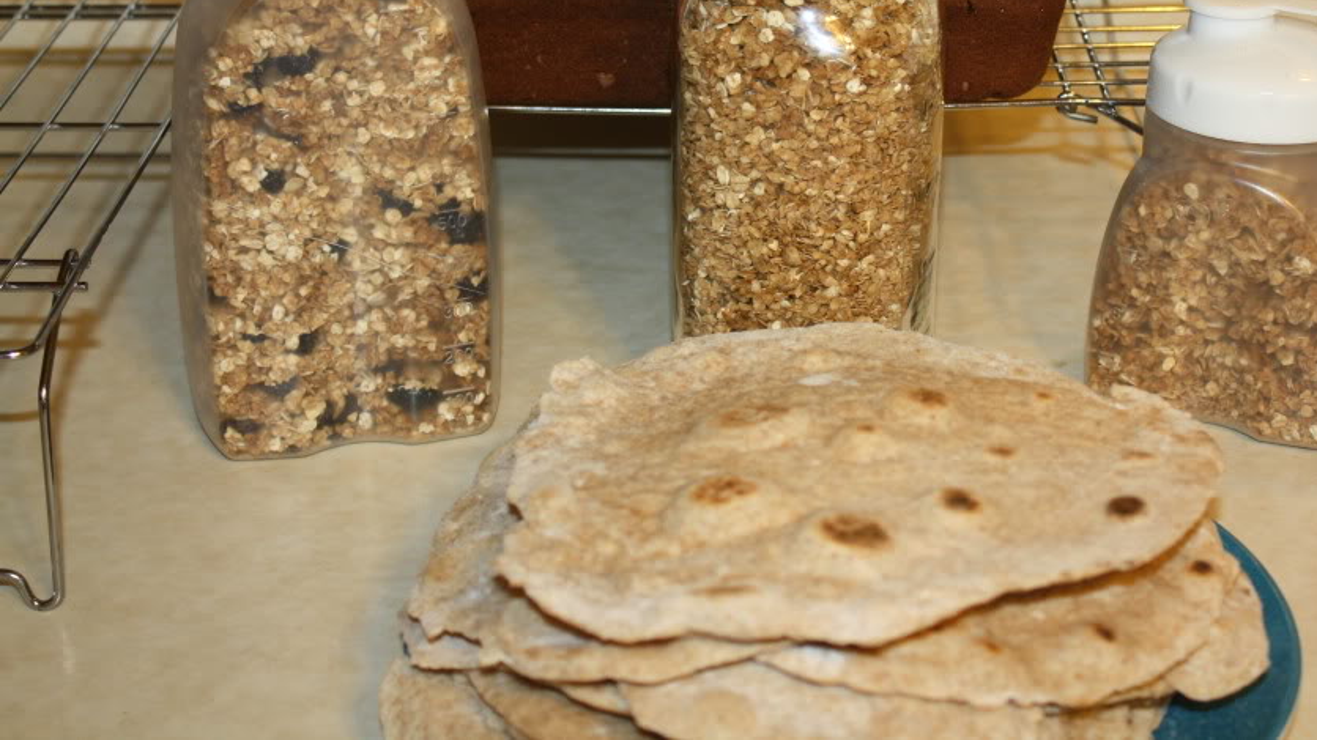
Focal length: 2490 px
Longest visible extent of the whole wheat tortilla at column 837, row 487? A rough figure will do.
Approx. 208 millimetres

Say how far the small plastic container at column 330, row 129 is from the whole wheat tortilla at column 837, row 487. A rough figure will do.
Approx. 222 millimetres

